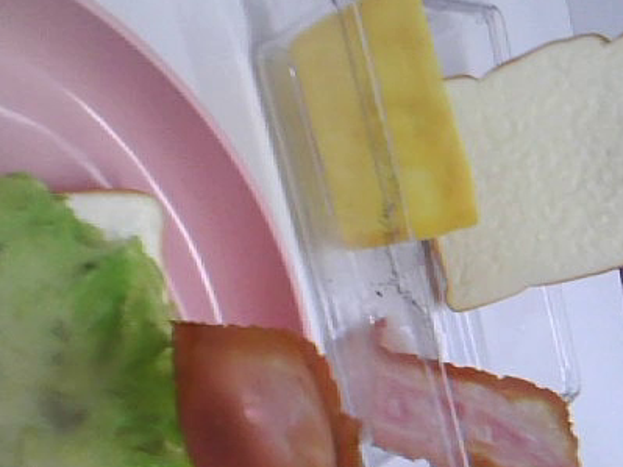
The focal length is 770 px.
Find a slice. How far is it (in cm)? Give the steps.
Location: (595, 138)
Endpoints: (540, 48), (602, 269)
Size in the image = √((602 − 540)² + (269 − 48)²) = 230 px
Real size ≈ 10.1 cm
Depth = focal length × real size / size in the image = 770 × 10.1 / 230 = 33.8 cm
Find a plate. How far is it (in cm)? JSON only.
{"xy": [19, 80], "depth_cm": 19.6}
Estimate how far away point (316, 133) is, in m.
0.286
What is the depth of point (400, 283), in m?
0.278
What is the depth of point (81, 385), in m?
0.181
